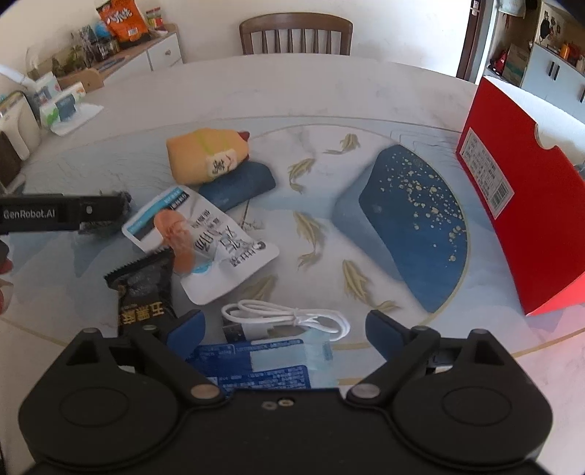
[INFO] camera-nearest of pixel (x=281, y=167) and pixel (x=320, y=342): pixel (x=320, y=342)
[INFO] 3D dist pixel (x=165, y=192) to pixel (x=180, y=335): 15.8 cm
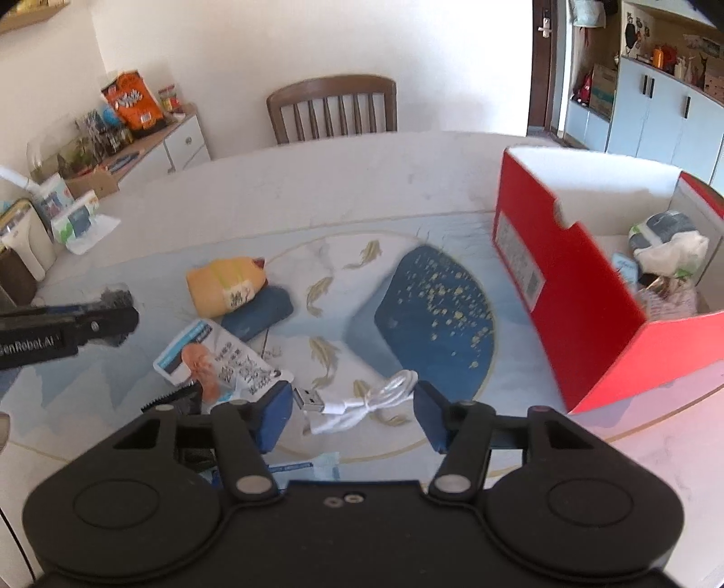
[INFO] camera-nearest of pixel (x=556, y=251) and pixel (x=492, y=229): pixel (x=556, y=251)
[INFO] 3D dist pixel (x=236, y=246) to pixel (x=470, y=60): 113.3 cm
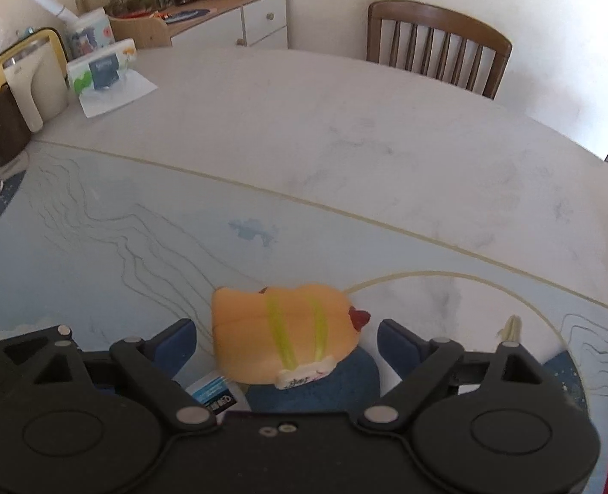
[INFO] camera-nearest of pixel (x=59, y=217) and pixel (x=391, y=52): pixel (x=59, y=217)
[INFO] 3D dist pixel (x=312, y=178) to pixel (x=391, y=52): 88.6 cm
